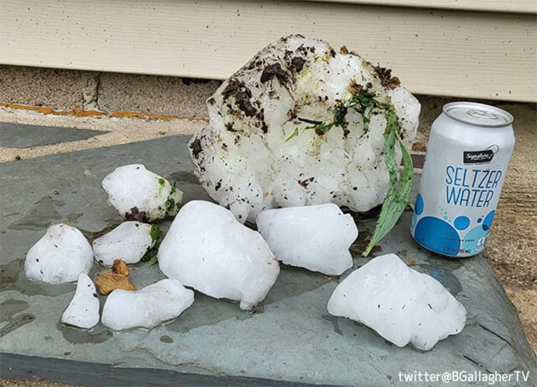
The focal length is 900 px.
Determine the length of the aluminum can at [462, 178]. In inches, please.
4.8

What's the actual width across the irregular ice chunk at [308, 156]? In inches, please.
7.3

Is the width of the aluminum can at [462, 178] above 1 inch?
Yes.

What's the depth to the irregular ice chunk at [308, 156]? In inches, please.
29.0

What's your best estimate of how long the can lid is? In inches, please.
2.1

